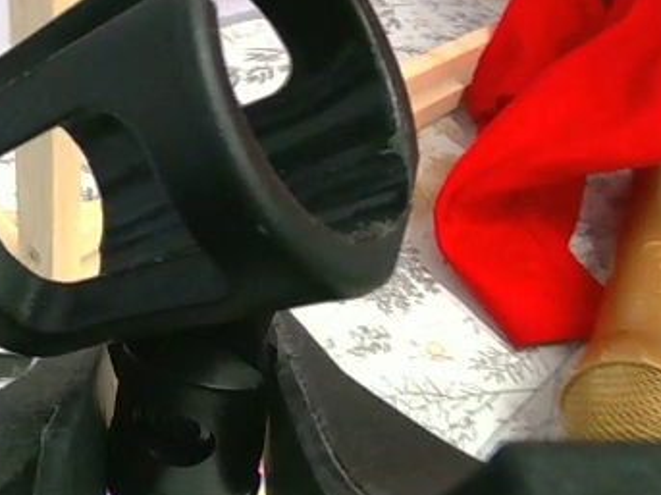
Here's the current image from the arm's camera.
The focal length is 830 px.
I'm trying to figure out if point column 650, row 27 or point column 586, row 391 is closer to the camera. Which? point column 586, row 391
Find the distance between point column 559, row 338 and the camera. 14.3 inches
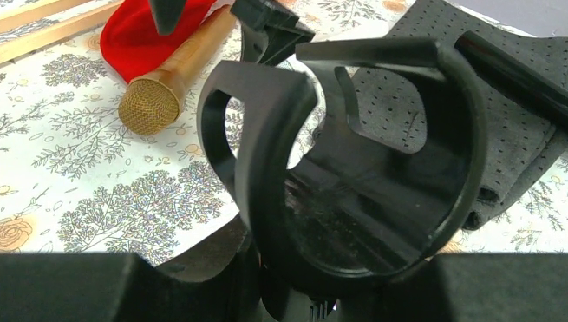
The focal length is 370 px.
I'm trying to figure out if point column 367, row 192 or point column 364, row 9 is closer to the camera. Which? point column 367, row 192
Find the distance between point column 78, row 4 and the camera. 16.4 inches
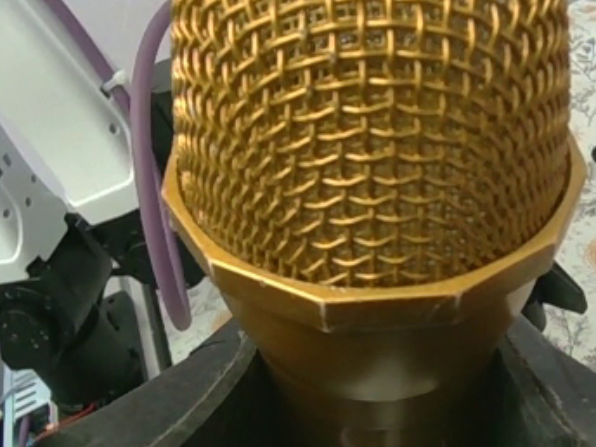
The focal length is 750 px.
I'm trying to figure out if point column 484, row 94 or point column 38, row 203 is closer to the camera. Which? point column 484, row 94
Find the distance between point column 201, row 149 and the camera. 3.2 inches
